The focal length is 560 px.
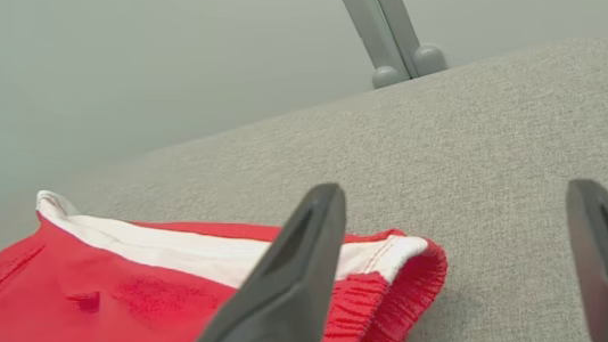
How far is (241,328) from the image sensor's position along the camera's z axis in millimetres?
80

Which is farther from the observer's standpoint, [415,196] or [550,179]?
[415,196]

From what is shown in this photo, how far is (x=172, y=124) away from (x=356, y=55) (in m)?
0.298

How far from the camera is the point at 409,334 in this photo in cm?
22.0

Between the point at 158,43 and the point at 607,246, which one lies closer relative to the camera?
the point at 607,246

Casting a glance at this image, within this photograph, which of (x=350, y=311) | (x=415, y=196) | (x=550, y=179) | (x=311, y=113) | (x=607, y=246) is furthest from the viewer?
(x=311, y=113)

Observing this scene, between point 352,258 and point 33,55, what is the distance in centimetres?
75.9

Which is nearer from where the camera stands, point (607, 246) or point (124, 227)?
point (607, 246)

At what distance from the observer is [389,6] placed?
68.7 centimetres

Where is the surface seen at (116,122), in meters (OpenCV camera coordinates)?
(-0.261, -0.070, 0.887)

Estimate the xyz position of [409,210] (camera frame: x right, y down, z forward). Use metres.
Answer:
(0.053, 0.020, 0.277)

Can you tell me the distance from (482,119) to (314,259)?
9.87 inches

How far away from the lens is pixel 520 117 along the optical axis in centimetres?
29.7

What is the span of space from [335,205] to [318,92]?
0.683 m

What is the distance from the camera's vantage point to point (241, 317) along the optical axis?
82 mm

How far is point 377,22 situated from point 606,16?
286 millimetres

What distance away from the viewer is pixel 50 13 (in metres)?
0.794

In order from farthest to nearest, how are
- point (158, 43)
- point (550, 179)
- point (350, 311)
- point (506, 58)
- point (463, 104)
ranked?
point (158, 43), point (506, 58), point (463, 104), point (550, 179), point (350, 311)

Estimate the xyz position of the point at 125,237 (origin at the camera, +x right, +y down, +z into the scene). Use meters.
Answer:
(-0.095, 0.037, 0.343)

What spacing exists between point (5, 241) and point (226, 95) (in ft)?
1.246

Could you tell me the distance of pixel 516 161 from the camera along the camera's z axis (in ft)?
0.881

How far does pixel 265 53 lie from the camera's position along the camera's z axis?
2.486ft

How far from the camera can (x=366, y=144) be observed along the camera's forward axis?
0.352 metres
